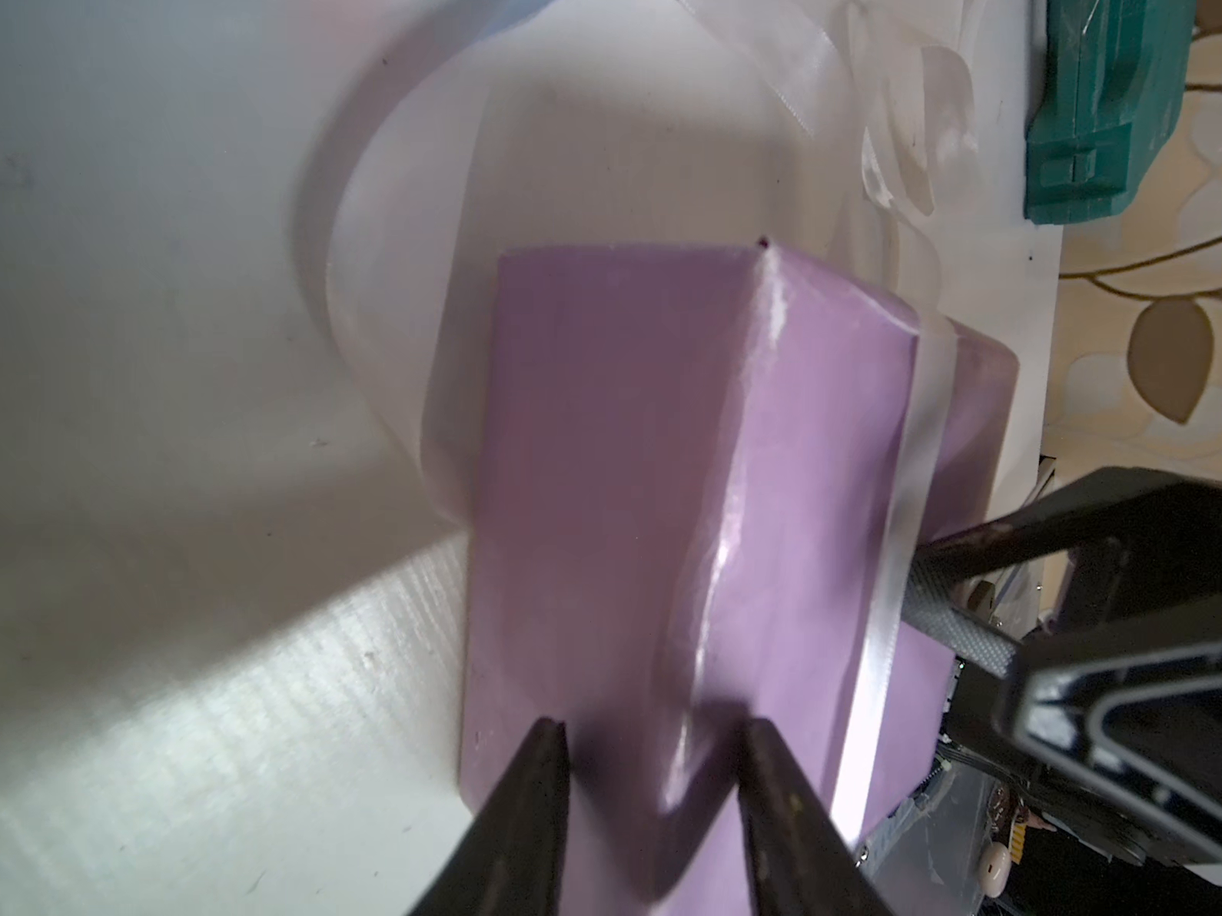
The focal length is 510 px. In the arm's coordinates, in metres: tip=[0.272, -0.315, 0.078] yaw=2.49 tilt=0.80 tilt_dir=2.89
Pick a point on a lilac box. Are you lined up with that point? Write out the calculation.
Lilac box: at (636, 513)
Spot straight below the gripper: (655, 745)
Error right in the image: about -0.003 m
Error up in the image: about 0.042 m
Image right, in the arm's axes = (cos(yaw), sin(yaw)) = (cos(2.49), sin(2.49)) = (-0.795, 0.606)
Image up, in the arm's axes = (-sin(yaw), cos(yaw)) = (-0.606, -0.795)
Move = error right * image right + error up * image up = -0.003 * (-0.795, 0.606) + 0.042 * (-0.606, -0.795) = (-0.023, -0.035) m
New position = tip + move = (0.272, -0.315) + (-0.023, -0.035) = (0.249, -0.350) m
Length of the move = sqrt((-0.023)^2 + (-0.035)^2) = 0.042 m
Lined up (within 0.02 m)? 0.042 >= 0.02, so no
